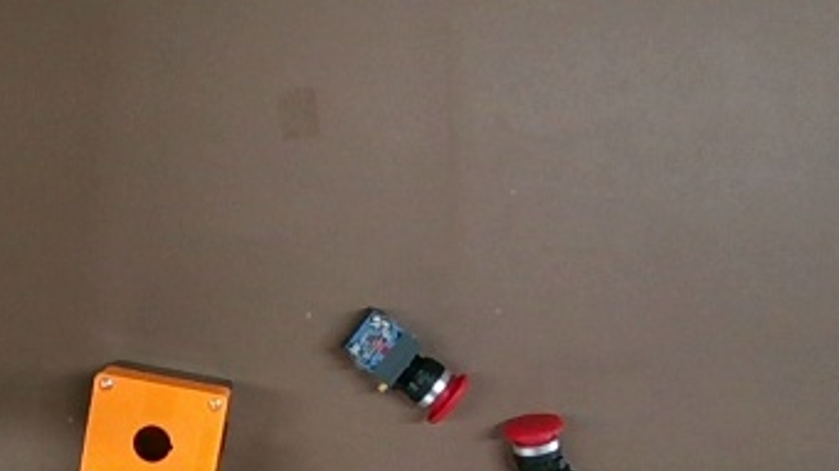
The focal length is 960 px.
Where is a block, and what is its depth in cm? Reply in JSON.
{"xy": [159, 422], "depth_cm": 55.4}
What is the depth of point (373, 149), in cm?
59.2
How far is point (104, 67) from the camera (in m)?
0.583
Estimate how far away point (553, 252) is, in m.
0.602
